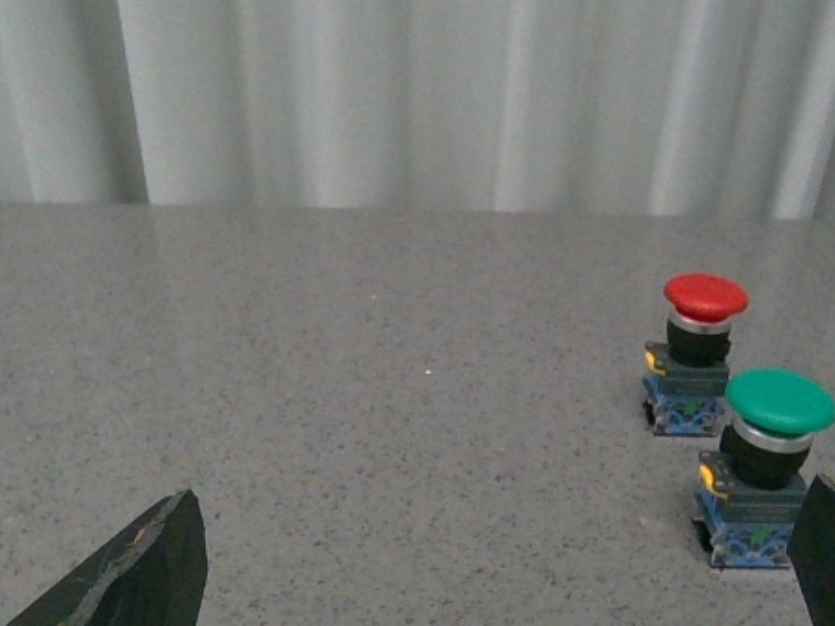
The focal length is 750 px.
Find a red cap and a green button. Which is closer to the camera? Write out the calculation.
Red cap: at (705, 296), depth ≈ 34.6 cm
Green button: at (783, 402), depth ≈ 26.6 cm
Comparison: 26.6 < 34.6
Closer to the camera: green button
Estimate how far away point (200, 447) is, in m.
0.37
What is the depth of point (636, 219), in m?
0.67
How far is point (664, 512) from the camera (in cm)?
32.5
